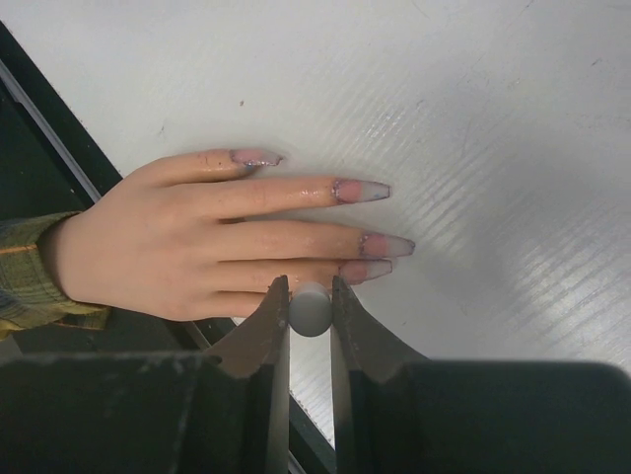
1. need distance pixel (x=408, y=208) to pixel (x=583, y=353)
Use cm. Roughly is fine.
~9 cm
2. How far does the camera sit from pixel (x=610, y=201) (cm)? Roughly is fine.
~14 cm
3. how far away is pixel (x=39, y=160) from the camera in this shot
Use cm. Roughly is fine.
~28 cm
4. Give me the range from the camera to pixel (x=583, y=353). Use cm. Roughly is fine.
~15 cm
5. Camera distance of pixel (x=408, y=208) (cm)? Roughly is fine.
~17 cm
